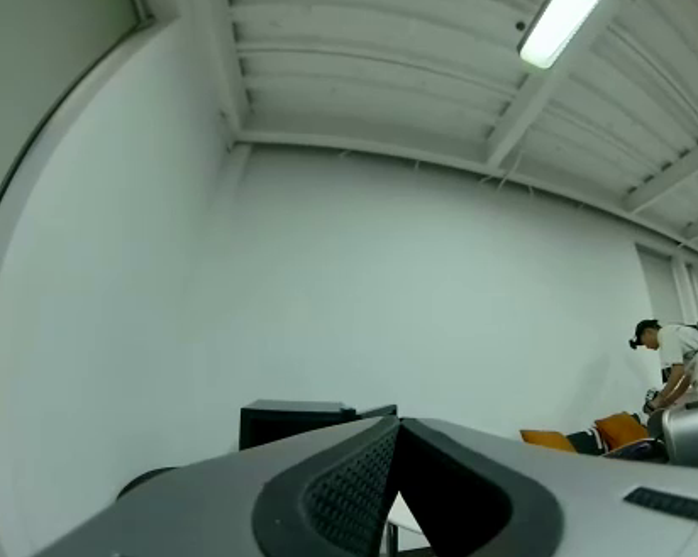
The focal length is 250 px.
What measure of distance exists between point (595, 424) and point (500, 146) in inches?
87.73

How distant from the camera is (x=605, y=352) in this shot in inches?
55.82

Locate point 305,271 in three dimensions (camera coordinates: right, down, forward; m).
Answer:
(-0.263, -0.042, 1.570)

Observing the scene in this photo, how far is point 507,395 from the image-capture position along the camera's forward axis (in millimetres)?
1339

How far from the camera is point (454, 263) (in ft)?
5.344

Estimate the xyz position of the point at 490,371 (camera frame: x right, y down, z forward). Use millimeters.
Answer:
(882, 593, 1392)

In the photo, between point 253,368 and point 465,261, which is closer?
point 253,368

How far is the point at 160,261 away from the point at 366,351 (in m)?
1.210

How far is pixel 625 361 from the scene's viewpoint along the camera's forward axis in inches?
54.65

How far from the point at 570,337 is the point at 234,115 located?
2.917 metres

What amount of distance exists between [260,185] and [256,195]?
8.9 centimetres

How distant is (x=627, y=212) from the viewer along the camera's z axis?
5.597 ft

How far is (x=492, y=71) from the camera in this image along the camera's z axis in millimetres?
1213

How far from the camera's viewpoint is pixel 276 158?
185.7cm

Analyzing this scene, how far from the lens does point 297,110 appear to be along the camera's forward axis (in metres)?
1.725

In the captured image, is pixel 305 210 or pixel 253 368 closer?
pixel 253 368

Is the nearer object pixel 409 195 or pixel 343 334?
pixel 343 334

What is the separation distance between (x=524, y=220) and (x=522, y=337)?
0.988 meters

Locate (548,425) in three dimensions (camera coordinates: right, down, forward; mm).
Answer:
(1327, 1017, 1256)

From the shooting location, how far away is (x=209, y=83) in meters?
1.297

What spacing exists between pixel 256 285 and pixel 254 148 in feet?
3.702
